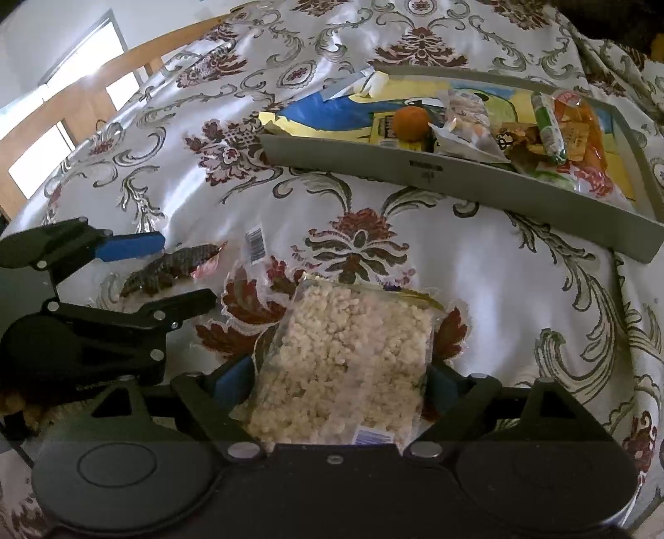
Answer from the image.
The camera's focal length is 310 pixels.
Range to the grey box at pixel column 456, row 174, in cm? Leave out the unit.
19.1
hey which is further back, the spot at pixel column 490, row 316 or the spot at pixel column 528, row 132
spot at pixel column 528, row 132
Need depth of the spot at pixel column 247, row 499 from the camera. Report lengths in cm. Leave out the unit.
4.2
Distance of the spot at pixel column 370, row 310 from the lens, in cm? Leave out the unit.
14.0
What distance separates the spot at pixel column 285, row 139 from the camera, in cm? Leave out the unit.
24.9
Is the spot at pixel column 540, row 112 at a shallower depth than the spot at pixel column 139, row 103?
yes
